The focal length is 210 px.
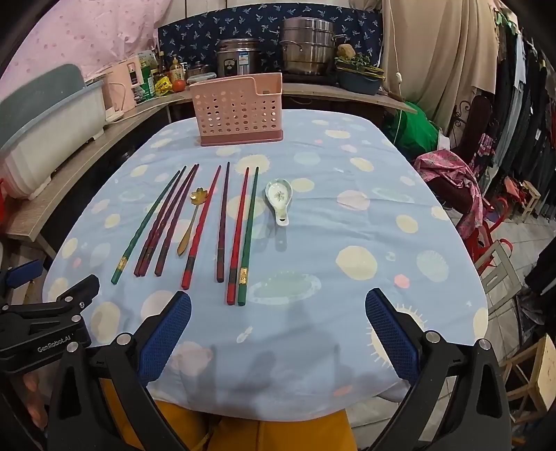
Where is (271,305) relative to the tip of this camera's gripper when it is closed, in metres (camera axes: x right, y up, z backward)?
(-0.009, -0.032, -0.067)

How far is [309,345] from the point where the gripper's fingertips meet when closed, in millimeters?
78

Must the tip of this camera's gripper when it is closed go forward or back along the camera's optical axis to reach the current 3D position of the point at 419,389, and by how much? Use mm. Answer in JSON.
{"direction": "back", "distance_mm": 89}

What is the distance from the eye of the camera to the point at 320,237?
0.250 meters

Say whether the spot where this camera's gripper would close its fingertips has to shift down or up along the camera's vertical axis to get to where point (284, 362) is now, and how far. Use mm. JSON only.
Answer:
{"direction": "down", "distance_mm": 74}

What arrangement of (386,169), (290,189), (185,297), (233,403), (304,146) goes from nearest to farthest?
(185,297), (233,403), (290,189), (386,169), (304,146)

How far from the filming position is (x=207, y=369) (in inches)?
6.03

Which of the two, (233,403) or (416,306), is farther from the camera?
(416,306)

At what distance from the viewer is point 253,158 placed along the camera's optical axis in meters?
0.377

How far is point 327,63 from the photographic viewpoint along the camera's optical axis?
80.0cm

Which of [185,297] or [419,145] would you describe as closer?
[185,297]

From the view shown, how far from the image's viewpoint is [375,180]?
32.9 centimetres

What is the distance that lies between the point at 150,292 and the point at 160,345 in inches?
6.34

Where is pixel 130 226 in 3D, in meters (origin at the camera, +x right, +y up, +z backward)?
(-0.227, 0.011, -0.272)

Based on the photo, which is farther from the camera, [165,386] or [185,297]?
[165,386]

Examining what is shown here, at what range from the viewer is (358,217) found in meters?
0.271

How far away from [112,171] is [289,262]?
31.06 inches

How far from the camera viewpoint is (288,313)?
191 mm

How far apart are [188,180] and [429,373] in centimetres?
38.4

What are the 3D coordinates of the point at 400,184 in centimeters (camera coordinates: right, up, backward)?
(21.1, 8.6, -32.7)

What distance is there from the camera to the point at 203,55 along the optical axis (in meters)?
0.982

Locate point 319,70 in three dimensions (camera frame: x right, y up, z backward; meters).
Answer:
(0.194, 0.795, -0.822)

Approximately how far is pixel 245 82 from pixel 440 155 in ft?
3.484

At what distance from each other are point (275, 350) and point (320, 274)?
9.1cm

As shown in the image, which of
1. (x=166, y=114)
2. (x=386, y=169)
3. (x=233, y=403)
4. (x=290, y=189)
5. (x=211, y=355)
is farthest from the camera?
(x=166, y=114)

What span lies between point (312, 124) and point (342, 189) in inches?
11.45

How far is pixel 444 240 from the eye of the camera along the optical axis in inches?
9.49
